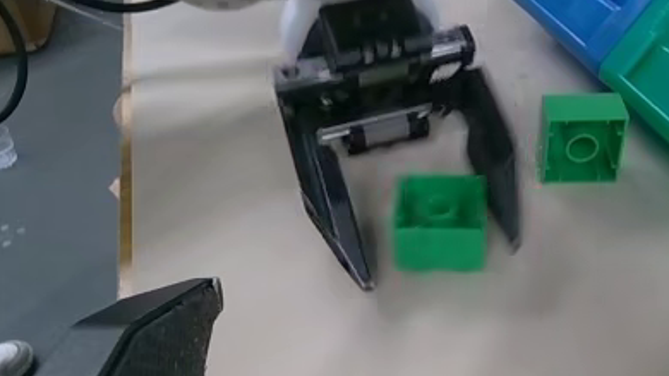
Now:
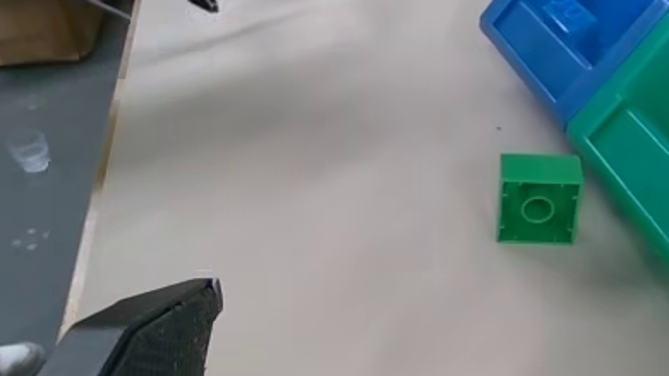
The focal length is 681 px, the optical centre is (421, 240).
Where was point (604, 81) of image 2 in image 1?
[636, 19]
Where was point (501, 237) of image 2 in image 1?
[546, 179]
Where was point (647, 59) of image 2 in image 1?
out of view
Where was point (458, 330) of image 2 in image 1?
[518, 271]
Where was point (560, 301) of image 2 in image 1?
[613, 236]
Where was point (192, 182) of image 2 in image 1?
[220, 147]
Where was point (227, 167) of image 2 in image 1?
[253, 130]
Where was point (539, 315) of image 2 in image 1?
[595, 251]
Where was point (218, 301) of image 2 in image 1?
on the gripper
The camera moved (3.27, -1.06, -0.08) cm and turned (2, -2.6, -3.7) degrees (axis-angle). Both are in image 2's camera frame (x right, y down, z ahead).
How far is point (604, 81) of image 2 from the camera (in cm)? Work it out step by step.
Match in image 1: (636, 19)
Lens distortion: small
Without the rotation = (636, 19) rotated by (-2, 2.6, 3.7) degrees = (681, 57)
Parallax in x = 681 - 604 = 77 px
Pixels from centre = 681 - 421 = 260 px
Depth = (focal length * move right - pixels from centre * move ahead) / parallax = (681 * 3.27 - 260 * (-0.08)) / 77 = (2226.87 - (-20.8)) / 77 = 2247.67 / 77 = 29.2 cm
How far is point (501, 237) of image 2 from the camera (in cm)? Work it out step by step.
Match in image 1: (546, 179)
Lens distortion: small
Without the rotation = (546, 179) rotated by (-2, 2.6, 3.7) degrees = (581, 212)
Parallax in x = 581 - 501 = 80 px
Pixels from centre = 581 - 421 = 160 px
Depth = (focal length * move right - pixels from centre * move ahead) / parallax = (681 * 3.27 - 160 * (-0.08)) / 80 = (2226.87 - (-12.8)) / 80 = 2239.67 / 80 = 28.0 cm
